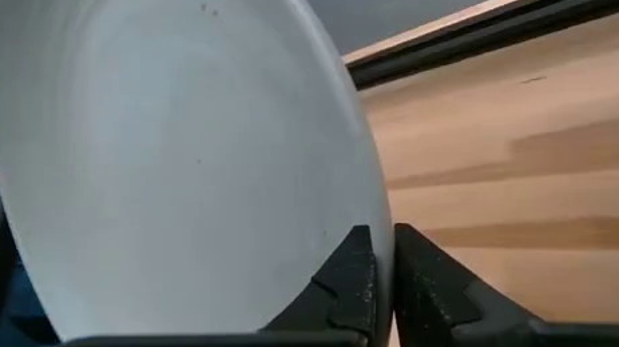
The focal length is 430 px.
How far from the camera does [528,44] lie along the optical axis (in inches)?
11.12

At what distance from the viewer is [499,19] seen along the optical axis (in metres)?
0.291

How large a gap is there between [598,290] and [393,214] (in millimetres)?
145

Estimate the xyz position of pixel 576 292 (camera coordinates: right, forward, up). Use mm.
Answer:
(145, 225, -65)

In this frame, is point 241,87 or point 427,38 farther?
point 427,38

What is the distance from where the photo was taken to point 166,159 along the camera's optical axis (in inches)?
6.40

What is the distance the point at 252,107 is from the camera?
133 millimetres

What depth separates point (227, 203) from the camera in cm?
15.0

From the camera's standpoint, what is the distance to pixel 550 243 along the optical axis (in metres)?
0.241

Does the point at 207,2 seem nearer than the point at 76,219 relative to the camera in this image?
Yes

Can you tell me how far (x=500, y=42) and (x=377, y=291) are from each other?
0.275 meters

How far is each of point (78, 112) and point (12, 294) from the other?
822 millimetres

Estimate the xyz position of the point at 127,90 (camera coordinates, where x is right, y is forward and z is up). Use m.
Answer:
(-0.066, 0.164, 0.031)

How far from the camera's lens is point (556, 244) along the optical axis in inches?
9.38

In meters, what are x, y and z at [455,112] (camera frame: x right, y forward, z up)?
(0.107, 0.312, 0.045)

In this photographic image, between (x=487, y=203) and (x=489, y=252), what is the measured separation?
0.032 metres

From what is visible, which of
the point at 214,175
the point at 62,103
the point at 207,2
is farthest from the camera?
the point at 62,103

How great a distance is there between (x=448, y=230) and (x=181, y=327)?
190 mm

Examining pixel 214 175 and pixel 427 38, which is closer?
pixel 214 175

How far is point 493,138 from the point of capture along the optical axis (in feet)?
0.931

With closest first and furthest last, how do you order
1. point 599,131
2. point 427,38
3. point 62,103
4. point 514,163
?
point 62,103 → point 599,131 → point 514,163 → point 427,38

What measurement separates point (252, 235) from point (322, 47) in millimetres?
80

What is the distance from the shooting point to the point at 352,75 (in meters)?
0.385
